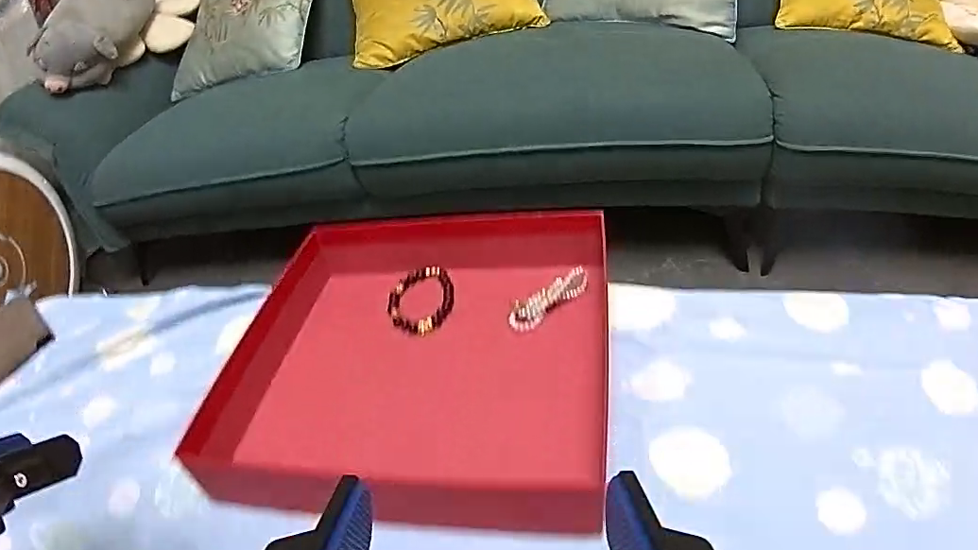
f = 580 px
**Hey, the place where the red tray located at [480, 425] is: how would the pale blue spotted cloth located at [842, 497] have to move to get there, in the camera's left/right, up/down and forward/back? Report lengths in cm.**
left: 19.5 / up: 3.2 / forward: 8.8

**Is the red tray located at [480, 425] small enough across to fit between gripper fingers set to 40 centimetres? Write 1 for yes and 0 for no.**
1

